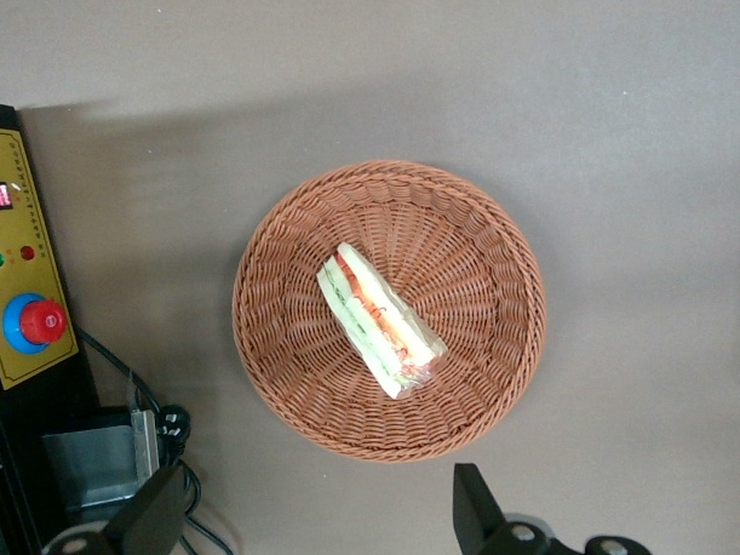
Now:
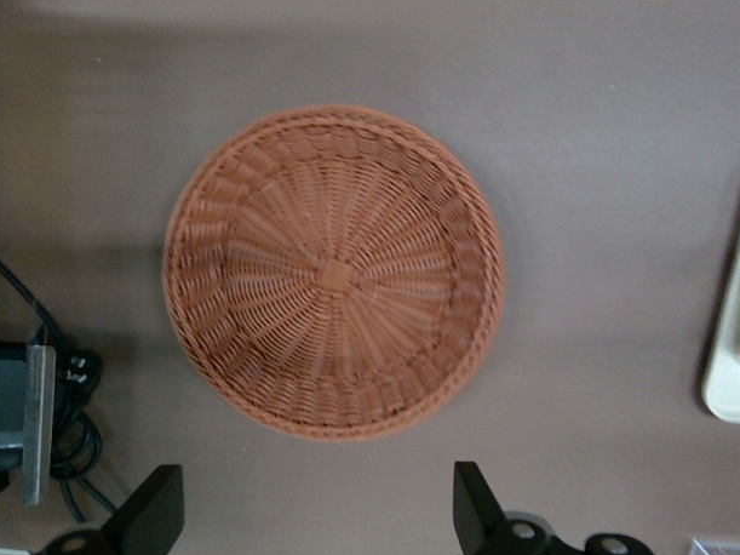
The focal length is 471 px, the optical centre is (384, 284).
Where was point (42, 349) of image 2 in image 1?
[143, 414]
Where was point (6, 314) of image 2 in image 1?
[105, 383]
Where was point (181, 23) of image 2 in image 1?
[215, 107]
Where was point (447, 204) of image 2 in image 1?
[480, 231]
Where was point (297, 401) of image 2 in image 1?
[368, 429]
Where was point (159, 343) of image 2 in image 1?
[237, 391]
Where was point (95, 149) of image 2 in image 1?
[157, 230]
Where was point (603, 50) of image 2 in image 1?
[610, 60]
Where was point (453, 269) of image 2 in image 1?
[495, 289]
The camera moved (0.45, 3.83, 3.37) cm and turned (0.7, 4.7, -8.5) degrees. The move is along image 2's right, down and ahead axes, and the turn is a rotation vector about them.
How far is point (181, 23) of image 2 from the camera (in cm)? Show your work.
Match in image 1: (215, 107)
Lens distortion: small
Without the rotation = (215, 107) rotated by (-0.7, -4.7, 8.5) degrees = (200, 82)
Disparity in y = 82 - 23 = 59 px
Pixels from centre = 82 - 284 = -202 px
Depth = (focal length * move down - pixels from centre * move ahead) / disparity = (471 * 3.83 - (-202) * 3.37) / 59 = (1803.93 - (-680.74)) / 59 = 2484.67 / 59 = 42.1 cm
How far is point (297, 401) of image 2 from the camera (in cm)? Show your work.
Match in image 1: (368, 429)
Lens distortion: small
Without the rotation = (368, 429) rotated by (-0.7, -4.7, 8.5) degrees = (307, 430)
Disparity in y = 430 - 401 = 29 px
Pixels from centre = 430 - 284 = 146 px
Depth = (focal length * move down - pixels from centre * move ahead) / disparity = (471 * 3.83 - 146 * 3.37) / 29 = (1803.93 - 492.02) / 29 = 1311.91 / 29 = 45.2 cm
